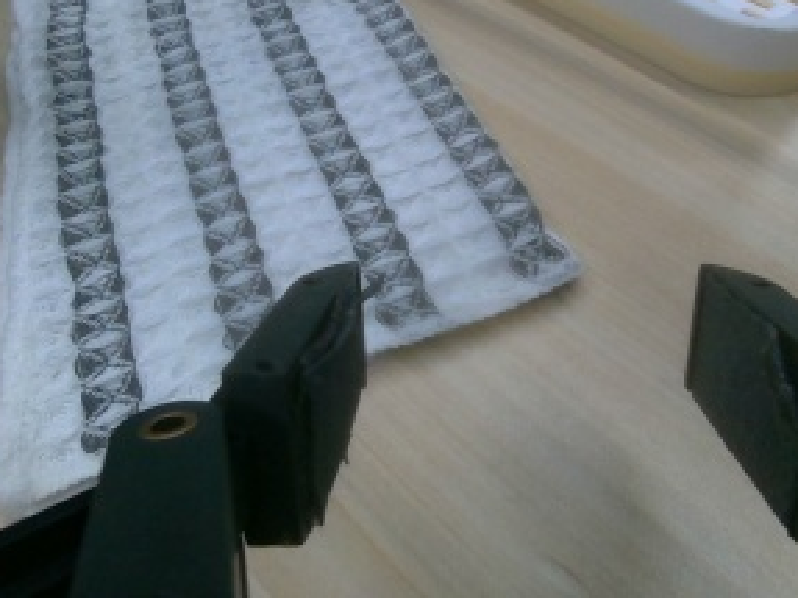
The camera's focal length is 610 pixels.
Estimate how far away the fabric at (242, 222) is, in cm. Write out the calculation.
Real span ~ 15.5 cm
Edge pixels: (4, 222), (540, 222)
Span in pixels = 540 - 4 = 536 px
Depth = focal length * real span / span in pixels = 610 * 15.5 / 536 = 17.6 cm
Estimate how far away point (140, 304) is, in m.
0.154
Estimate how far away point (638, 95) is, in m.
0.196
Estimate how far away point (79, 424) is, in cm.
13.7
